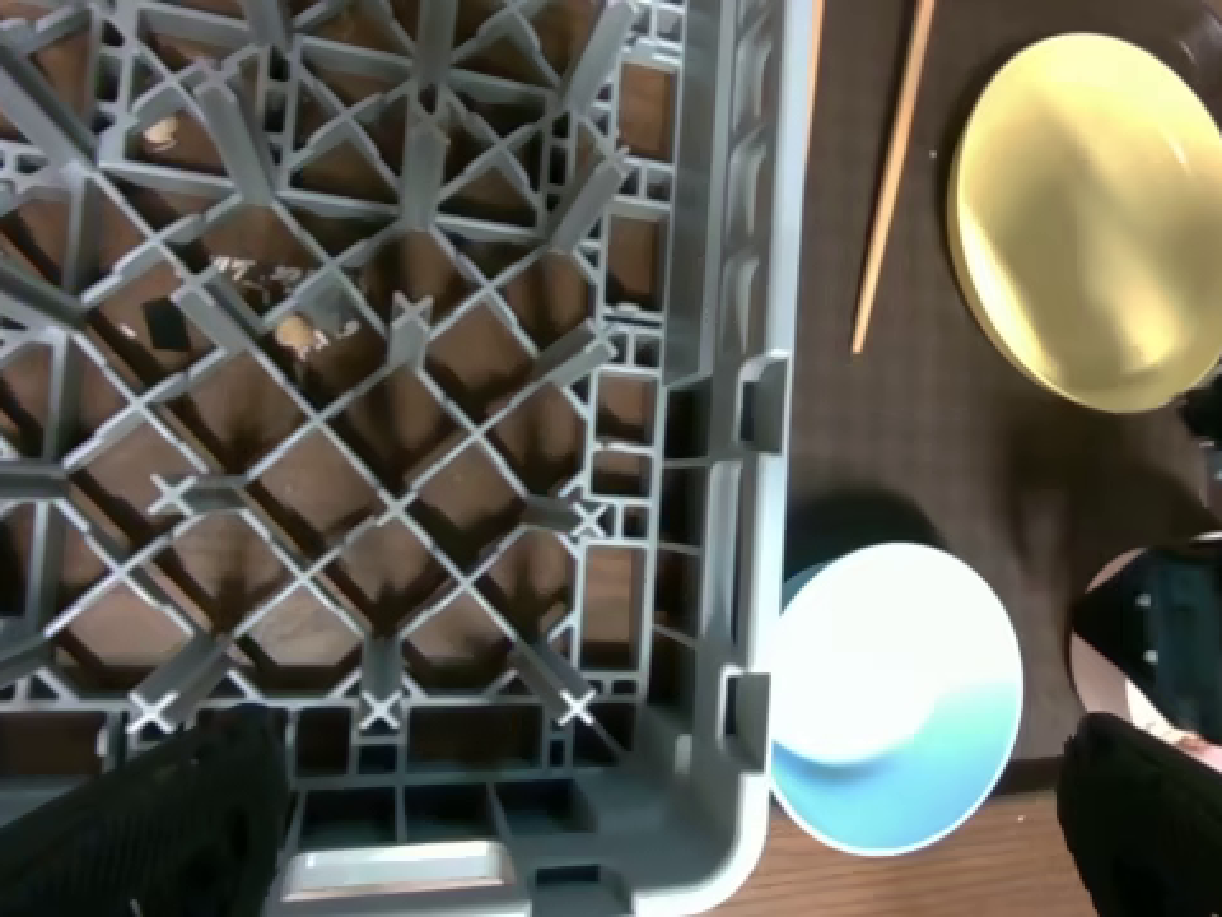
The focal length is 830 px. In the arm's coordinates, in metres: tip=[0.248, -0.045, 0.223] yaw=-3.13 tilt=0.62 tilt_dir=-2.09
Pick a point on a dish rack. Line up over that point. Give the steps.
Dish rack: pixel (253, 227)
Spot straight below the gripper: (464, 590)
Gap right in the picture: about -0.075 m
Gap up in the picture: about 0.126 m
Picture right, in the arm's axes = (cos(yaw), sin(yaw)) = (cos(-3.13), sin(-3.13)) = (-1.000, -0.012)
Picture up, in the arm's axes = (-sin(yaw), cos(yaw)) = (0.012, -1.000)
Move = gap right * picture right + gap up * picture up = -0.075 * (-1.000, -0.012) + 0.126 * (0.012, -1.000) = (0.077, -0.125) m
Goal = tip + move = (0.248, -0.045) + (0.077, -0.125) = (0.325, -0.170) m
Distance to move = sqrt(0.077^2 + (-0.125)^2) = 0.147 m
Already lined up (within 0.02 m)? 0.147 >= 0.02, so no
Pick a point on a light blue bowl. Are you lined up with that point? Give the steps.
Light blue bowl: pixel (882, 803)
Spot straight below the gripper: (464, 590)
Gap right in the picture: about 0.168 m
Gap up in the picture: about -0.088 m
Picture right, in the arm's axes = (cos(yaw), sin(yaw)) = (cos(-3.13), sin(-3.13)) = (-1.000, -0.012)
Picture up, in the arm's axes = (-sin(yaw), cos(yaw)) = (0.012, -1.000)
Move = gap right * picture right + gap up * picture up = 0.168 * (-1.000, -0.012) + (-0.088) * (0.012, -1.000) = (-0.169, 0.086) m
Goal = tip + move = (0.248, -0.045) + (-0.169, 0.086) = (0.079, 0.041) m
Distance to move = sqrt((-0.169)^2 + 0.086^2) = 0.190 m
Lined up (within 0.02 m)? 0.190 >= 0.02, so no
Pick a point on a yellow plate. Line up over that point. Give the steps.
Yellow plate: pixel (1095, 207)
Spot straight below the gripper: (464, 590)
Gap right in the picture: about 0.306 m
Gap up in the picture: about 0.186 m
Picture right, in the arm's axes = (cos(yaw), sin(yaw)) = (cos(-3.13), sin(-3.13)) = (-1.000, -0.012)
Picture up, in the arm's axes = (-sin(yaw), cos(yaw)) = (0.012, -1.000)
Move = gap right * picture right + gap up * picture up = 0.306 * (-1.000, -0.012) + 0.186 * (0.012, -1.000) = (-0.304, -0.190) m
Goal = tip + move = (0.248, -0.045) + (-0.304, -0.190) = (-0.056, -0.235) m
Distance to move = sqrt((-0.304)^2 + (-0.190)^2) = 0.358 m
Already lined up (within 0.02 m)? 0.358 >= 0.02, so no
